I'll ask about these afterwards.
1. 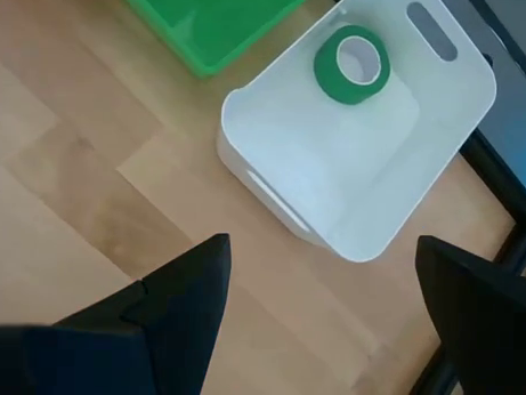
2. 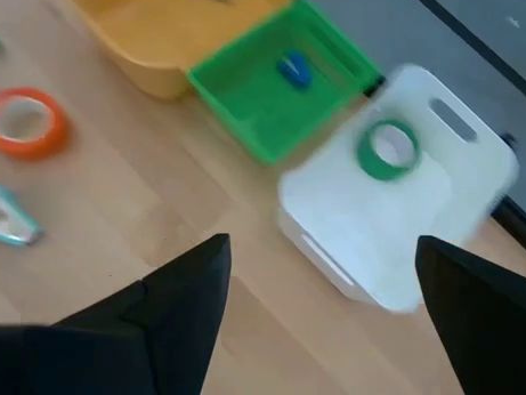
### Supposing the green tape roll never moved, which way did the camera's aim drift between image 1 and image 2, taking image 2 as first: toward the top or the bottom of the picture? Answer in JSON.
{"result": "the bottom"}

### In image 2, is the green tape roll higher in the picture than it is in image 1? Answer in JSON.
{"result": "no"}

